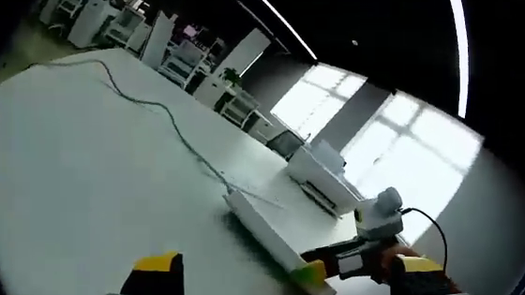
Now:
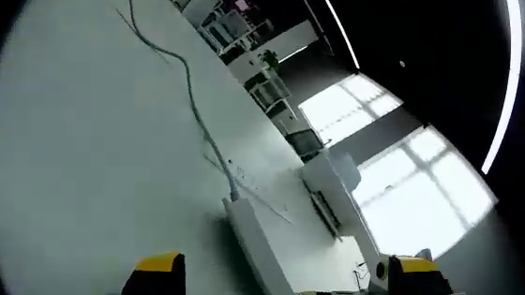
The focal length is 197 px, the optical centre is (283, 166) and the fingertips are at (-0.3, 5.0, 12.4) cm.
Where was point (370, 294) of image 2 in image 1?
[360, 238]
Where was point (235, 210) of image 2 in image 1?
[238, 201]
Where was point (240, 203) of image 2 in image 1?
[240, 196]
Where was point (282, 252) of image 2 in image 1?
[285, 231]
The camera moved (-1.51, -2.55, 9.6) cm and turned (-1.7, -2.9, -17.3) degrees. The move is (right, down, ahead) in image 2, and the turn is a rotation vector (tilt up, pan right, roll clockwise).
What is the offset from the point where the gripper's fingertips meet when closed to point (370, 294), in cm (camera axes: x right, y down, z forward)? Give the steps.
Same point in image 1: (360, 238)
Lens distortion: too large to triangulate
Depth ≈ 20.4 cm
Right of the camera ≈ 11.7 cm
Down from the camera ≈ 17.3 cm
Offset = (right, down, depth) − fingertips = (11.7, 17.3, 20.4) − (-0.3, 5.0, 12.4) = (12.0, 12.3, 8.0) cm
Between the fingers? no
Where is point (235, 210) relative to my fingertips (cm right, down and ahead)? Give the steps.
Same point in image 1: (238, 201)
Lens distortion: small
With the camera's turn undone = (238, 201) rotated by (1.7, 2.9, 17.3) degrees = (241, 181)
Disparity in y = 181 − 210 = -29 px
Pixels from centre = 181 − 166 = 15 px
Depth = (focal length × move down − pixels from centre × move ahead) ÷ disparity = (197 × (-2.55) − 15 × 9.6) ÷ (-29) = (-502.35 − 144) ÷ (-29) = -646.35 ÷ (-29) = 22.3 cm
Right of the camera ≈ -5.6 cm
Down from the camera ≈ 5.2 cm
Offset = (right, down, depth) − fingertips = (-5.6, 5.2, 22.3) − (-0.3, 5.0, 12.4) = (-5.3, 0.2, 9.9) cm
Between the fingers? no
